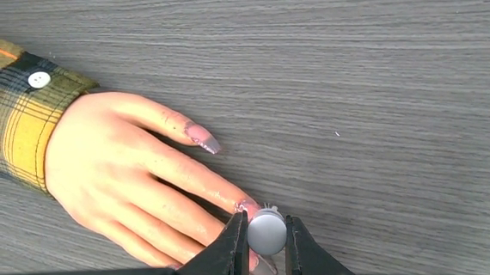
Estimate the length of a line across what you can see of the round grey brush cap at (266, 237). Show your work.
Physical size ≈ 1.8 cm
Edges: (266, 209), (266, 255)
Size in pixels = 255 − 209 = 46 px
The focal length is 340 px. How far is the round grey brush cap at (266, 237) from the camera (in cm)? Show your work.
Depth = focal length × physical size ÷ size in pixels = 340 × 1.8 ÷ 46 = 13.3 cm
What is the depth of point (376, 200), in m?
0.17
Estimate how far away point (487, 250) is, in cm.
15.2
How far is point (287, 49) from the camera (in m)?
0.20
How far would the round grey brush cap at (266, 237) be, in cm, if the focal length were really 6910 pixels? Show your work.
Depth = focal length × physical size ÷ size in pixels = 6910 × 1.8 ÷ 46 = 270.4 cm
